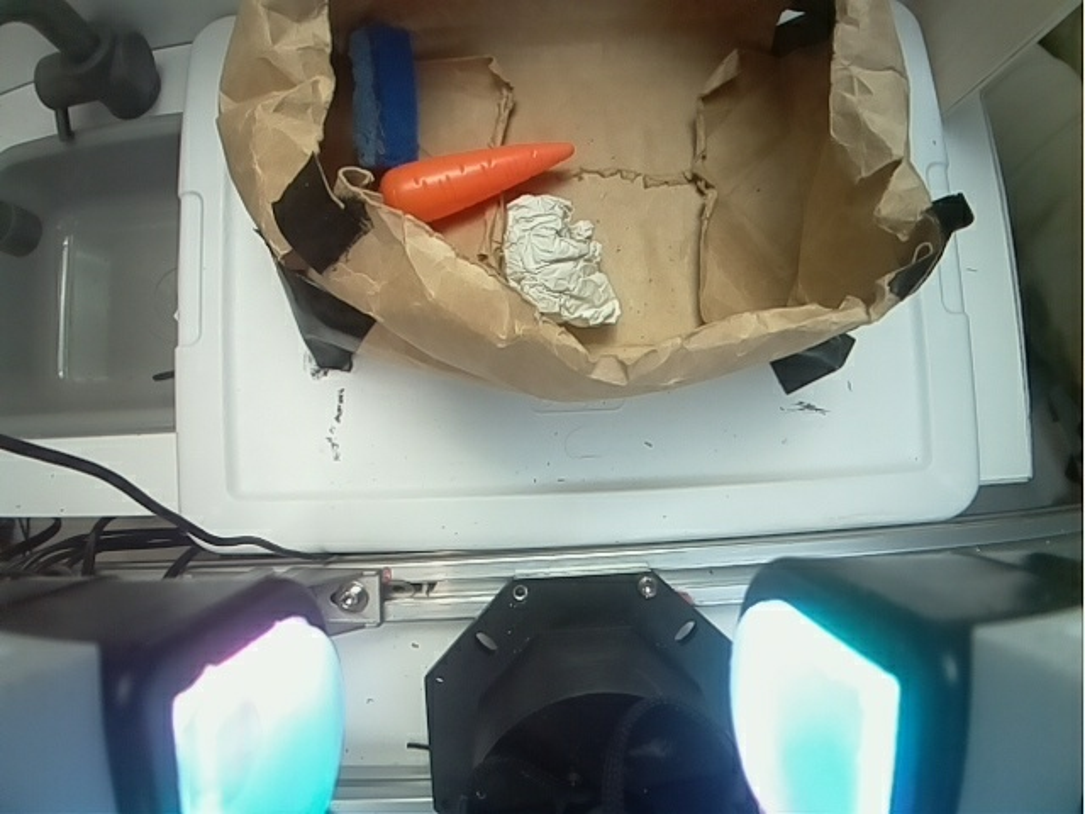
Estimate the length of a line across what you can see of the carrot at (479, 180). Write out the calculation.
True size ≈ 2.3 cm
Edges: (471, 151), (486, 200)
Size in the image = √((486 − 471)² + (200 − 151)²) = 51 px
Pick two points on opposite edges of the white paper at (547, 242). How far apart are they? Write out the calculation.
True size ≈ 5.8 cm
Edges: (532, 195), (573, 324)
Size in the image = √((573 − 532)² + (324 − 195)²) = 135 px
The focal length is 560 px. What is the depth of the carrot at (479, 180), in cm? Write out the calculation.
Distance = focal length × true size ÷ size in the image = 560 × 2.3 ÷ 51 = 25.3 cm
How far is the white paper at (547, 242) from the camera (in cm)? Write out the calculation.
Distance = focal length × true size ÷ size in the image = 560 × 5.8 ÷ 135 = 24.1 cm
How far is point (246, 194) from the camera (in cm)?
18.4
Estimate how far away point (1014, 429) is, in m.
0.276
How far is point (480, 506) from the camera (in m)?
0.275
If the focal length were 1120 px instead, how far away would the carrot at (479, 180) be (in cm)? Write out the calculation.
Distance = focal length × true size ÷ size in the image = 1120 × 2.3 ÷ 51 = 50.5 cm
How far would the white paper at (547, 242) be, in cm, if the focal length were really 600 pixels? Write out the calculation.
Distance = focal length × true size ÷ size in the image = 600 × 5.8 ÷ 135 = 25.8 cm
